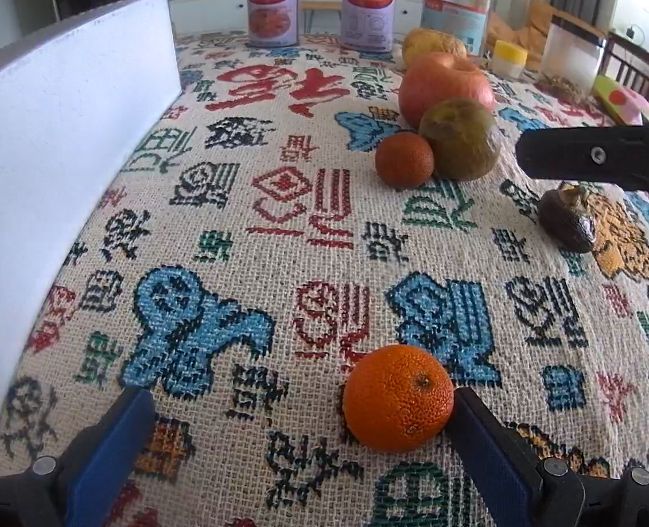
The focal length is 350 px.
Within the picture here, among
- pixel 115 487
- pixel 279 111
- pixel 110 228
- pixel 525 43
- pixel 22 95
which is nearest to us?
pixel 115 487

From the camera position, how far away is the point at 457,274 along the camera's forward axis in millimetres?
152

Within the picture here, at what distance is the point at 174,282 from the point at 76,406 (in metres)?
0.067

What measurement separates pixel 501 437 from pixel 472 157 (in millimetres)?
146

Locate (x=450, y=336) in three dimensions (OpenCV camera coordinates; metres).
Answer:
(0.050, 0.028, 0.132)

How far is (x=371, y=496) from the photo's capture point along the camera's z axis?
0.092m

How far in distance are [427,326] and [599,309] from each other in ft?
0.343

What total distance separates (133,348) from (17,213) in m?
0.081

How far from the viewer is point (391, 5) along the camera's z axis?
331 millimetres

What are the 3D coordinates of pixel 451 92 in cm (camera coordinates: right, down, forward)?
(8.3, -11.1, 20.0)

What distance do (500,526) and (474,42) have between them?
1.564ft

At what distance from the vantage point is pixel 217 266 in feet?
0.484

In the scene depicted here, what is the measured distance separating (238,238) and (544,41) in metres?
2.381

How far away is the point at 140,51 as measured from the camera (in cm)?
19.1

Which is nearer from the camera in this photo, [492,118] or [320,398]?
[320,398]

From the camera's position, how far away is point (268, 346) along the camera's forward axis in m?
0.125

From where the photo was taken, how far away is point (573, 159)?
97 millimetres

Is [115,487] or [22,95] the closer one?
[115,487]

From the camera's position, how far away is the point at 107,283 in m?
0.138

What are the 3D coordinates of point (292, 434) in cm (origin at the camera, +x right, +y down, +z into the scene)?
(-1.0, 5.5, 10.4)

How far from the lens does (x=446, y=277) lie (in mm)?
151

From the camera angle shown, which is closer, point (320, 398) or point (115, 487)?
point (115, 487)

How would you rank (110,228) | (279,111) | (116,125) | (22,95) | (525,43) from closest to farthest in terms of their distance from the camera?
(22,95), (110,228), (116,125), (279,111), (525,43)
